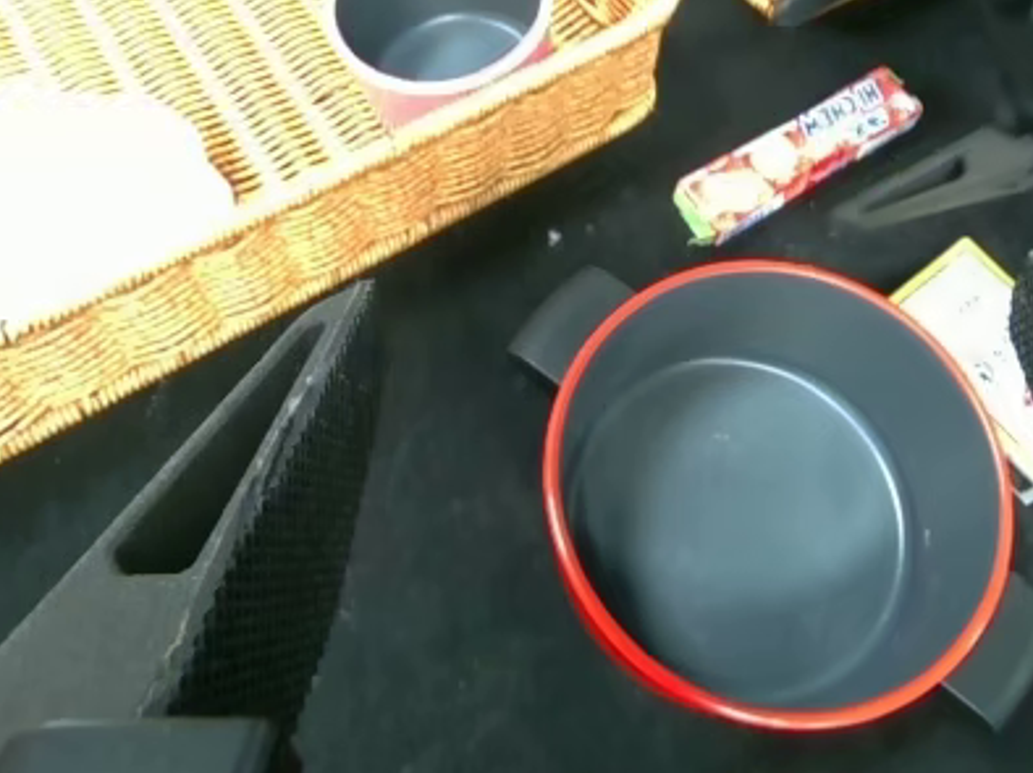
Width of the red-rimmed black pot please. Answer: about 143mm
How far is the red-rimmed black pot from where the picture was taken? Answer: about 321mm
